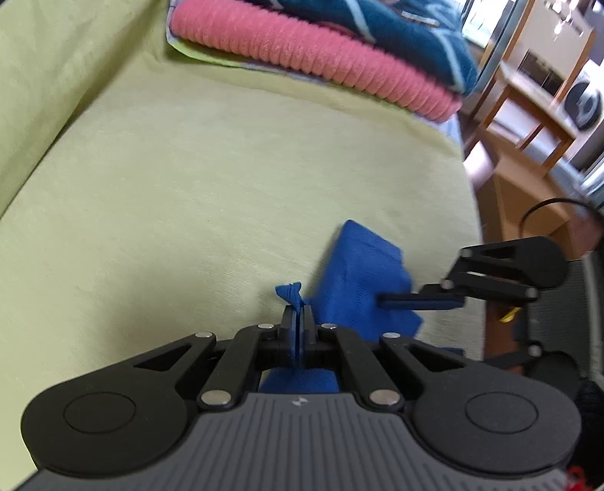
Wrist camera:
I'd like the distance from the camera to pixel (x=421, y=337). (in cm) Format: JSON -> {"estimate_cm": 21.6}
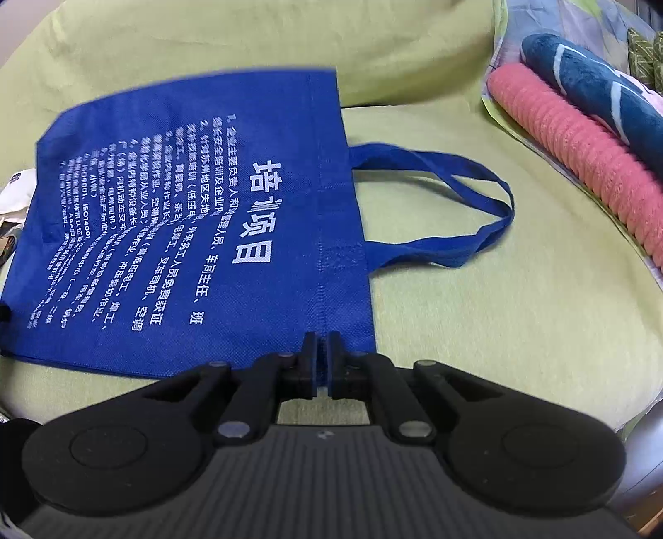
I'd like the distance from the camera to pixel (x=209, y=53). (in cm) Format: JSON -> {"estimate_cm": 41.0}
